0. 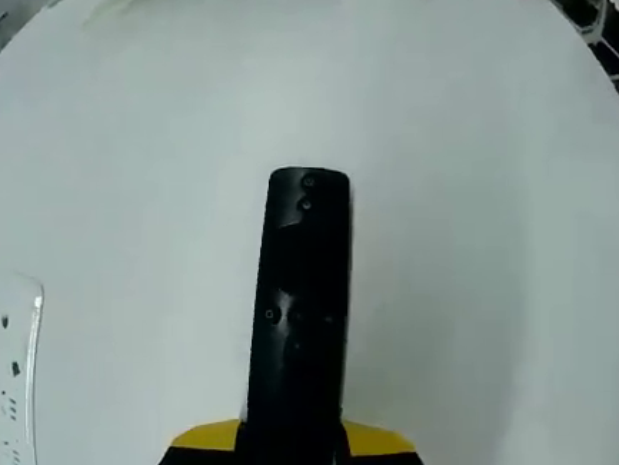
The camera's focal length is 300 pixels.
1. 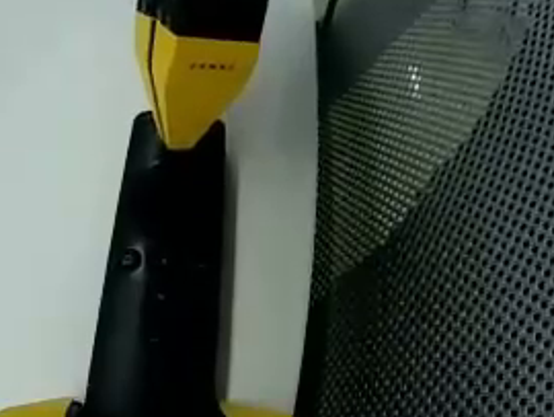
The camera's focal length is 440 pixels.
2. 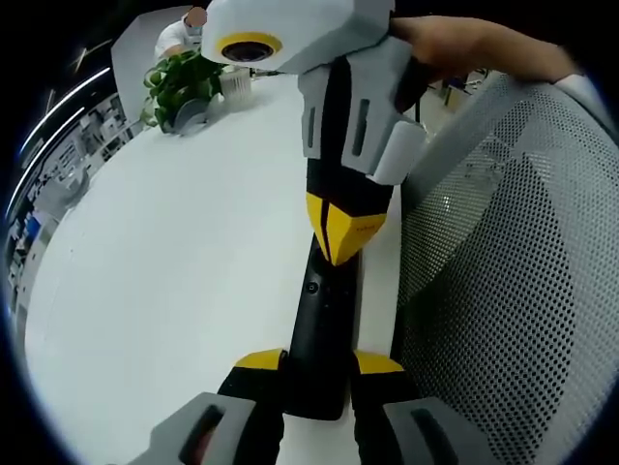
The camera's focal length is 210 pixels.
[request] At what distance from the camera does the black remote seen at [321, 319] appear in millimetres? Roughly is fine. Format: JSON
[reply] {"result_mm": 128}
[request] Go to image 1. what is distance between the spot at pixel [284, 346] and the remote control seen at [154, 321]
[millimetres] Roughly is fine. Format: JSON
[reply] {"result_mm": 44}
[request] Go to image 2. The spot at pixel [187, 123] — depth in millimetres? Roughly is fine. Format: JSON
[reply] {"result_mm": 357}
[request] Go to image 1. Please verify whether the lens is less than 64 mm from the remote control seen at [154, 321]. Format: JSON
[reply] {"result": false}
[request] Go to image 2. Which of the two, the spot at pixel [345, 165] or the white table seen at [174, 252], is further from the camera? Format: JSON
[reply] {"result": "white table seen at [174, 252]"}
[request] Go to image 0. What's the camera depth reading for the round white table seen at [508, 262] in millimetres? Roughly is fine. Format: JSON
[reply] {"result_mm": 143}
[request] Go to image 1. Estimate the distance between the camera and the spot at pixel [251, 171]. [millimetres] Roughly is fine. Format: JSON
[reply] {"result_mm": 174}
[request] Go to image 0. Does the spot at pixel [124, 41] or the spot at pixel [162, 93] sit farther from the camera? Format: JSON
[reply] {"result": "spot at pixel [124, 41]"}
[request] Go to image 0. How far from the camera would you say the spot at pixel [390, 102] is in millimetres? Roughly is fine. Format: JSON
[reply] {"result_mm": 176}
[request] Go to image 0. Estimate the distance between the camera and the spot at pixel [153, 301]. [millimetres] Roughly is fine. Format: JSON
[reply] {"result_mm": 135}
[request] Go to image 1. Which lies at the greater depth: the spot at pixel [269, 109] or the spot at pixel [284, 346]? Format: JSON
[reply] {"result": "spot at pixel [269, 109]"}
